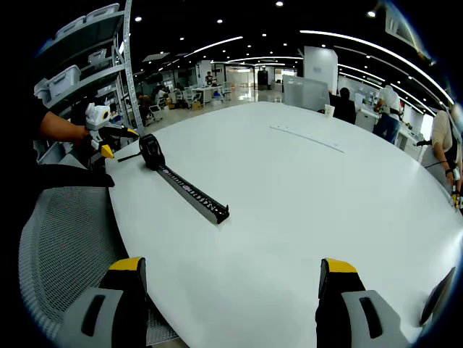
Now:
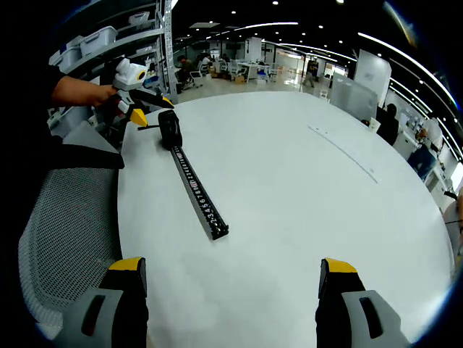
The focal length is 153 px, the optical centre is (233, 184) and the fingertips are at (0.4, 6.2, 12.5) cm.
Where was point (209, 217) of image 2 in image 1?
[208, 206]
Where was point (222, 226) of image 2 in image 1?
[222, 209]
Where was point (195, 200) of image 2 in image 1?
[192, 198]
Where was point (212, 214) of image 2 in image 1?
[210, 204]
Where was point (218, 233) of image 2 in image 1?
[221, 215]
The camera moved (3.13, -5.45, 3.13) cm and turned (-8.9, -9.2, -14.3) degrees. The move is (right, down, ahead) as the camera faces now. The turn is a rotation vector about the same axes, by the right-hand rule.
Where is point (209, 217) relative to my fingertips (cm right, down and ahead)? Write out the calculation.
Same point in image 1: (208, 206)
Lens distortion: small
With the camera's turn undone = (208, 206) rotated by (8.9, 9.2, 14.3) degrees = (231, 178)
Parallax in y = 178 - 217 = -39 px
Pixels from centre = 178 - 184 = -6 px
Depth = (focal length * move down - pixels from centre * move ahead) / parallax = (153 * (-5.45) - (-6) * 3.13) / (-39) = (-833.85 - (-18.78)) / (-39) = -815.07 / (-39) = 20.9 cm
Right of the camera = (x - centre x) * depth / focal length = (209 - 233) * 20.9 / 153 = -3.3 cm
Down from the camera = (y - centre y) * depth / focal length = (217 - 184) * 20.9 / 153 = 4.5 cm
From the fingertips = (right, down, depth) - fingertips = (-3.3, 4.5, 20.9) - (0.4, 6.2, 12.5) = (-3.7, -1.7, 8.4) cm
If I closed now, would that point be between the fingertips? no
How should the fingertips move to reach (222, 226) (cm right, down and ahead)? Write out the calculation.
Same point in image 1: (222, 209)
Lens distortion: small
With the camera's turn undone = (222, 209) rotated by (8.9, 9.2, 14.3) degrees = (244, 185)
Parallax in y = 185 - 226 = -41 px
Pixels from centre = 185 - 184 = 1 px
Depth = (focal length * move down - pixels from centre * move ahead) / parallax = (153 * (-5.45) - 1 * 3.13) / (-41) = (-833.85 - 3.13) / (-41) = -836.98 / (-41) = 20.4 cm
Right of the camera = (x - centre x) * depth / focal length = (222 - 233) * 20.4 / 153 = -1.5 cm
Down from the camera = (y - centre y) * depth / focal length = (226 - 184) * 20.4 / 153 = 5.6 cm
From the fingertips = (right, down, depth) - fingertips = (-1.5, 5.6, 20.4) - (0.4, 6.2, 12.5) = (-1.9, -0.6, 7.9) cm
If I closed now, would that point be between the fingertips? no
